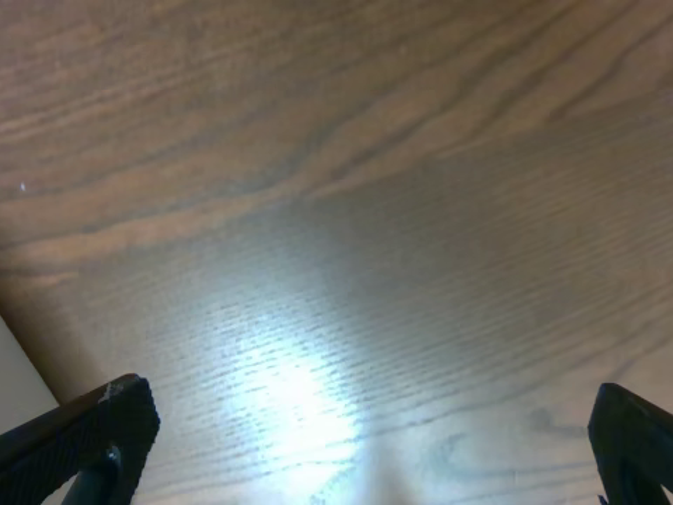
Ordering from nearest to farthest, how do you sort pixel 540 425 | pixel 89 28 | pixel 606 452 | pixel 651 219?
1. pixel 606 452
2. pixel 89 28
3. pixel 651 219
4. pixel 540 425

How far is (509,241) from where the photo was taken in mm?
266

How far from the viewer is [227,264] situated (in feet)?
0.885

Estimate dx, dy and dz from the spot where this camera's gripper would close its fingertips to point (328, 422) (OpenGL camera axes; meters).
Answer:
(-0.011, -0.077, -0.204)

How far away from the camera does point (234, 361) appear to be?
28.6 centimetres

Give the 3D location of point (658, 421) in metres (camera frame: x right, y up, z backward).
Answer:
(0.053, -0.028, -0.071)

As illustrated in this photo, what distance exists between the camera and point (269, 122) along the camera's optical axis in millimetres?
248

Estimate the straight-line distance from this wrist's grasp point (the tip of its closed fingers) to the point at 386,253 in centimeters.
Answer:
17.8

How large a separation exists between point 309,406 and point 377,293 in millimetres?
88

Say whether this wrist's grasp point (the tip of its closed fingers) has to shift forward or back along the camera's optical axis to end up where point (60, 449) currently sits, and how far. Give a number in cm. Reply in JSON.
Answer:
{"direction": "back", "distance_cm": 2.3}

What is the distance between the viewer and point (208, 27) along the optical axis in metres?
0.236

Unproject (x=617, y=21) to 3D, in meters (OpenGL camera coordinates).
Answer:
(0.152, 0.125, -0.234)

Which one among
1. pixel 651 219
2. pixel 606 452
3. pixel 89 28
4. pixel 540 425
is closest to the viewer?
pixel 606 452

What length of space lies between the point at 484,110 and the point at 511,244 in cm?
8.0

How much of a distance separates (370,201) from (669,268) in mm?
194

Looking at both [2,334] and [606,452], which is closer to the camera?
[606,452]

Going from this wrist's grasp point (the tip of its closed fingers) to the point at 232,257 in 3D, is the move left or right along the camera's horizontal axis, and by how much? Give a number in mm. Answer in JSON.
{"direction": "left", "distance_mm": 66}

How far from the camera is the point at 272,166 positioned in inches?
10.02

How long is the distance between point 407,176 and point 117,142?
0.159m

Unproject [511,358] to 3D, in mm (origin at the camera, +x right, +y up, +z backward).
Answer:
(113, -68, -287)

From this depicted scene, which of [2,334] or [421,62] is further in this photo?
[2,334]

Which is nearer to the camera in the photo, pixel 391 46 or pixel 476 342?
pixel 391 46

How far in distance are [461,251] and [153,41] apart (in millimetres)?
202

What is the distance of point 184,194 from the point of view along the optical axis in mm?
259

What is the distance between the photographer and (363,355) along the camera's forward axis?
286 millimetres

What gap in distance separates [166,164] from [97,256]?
68 mm

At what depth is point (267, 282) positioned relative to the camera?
0.894 ft
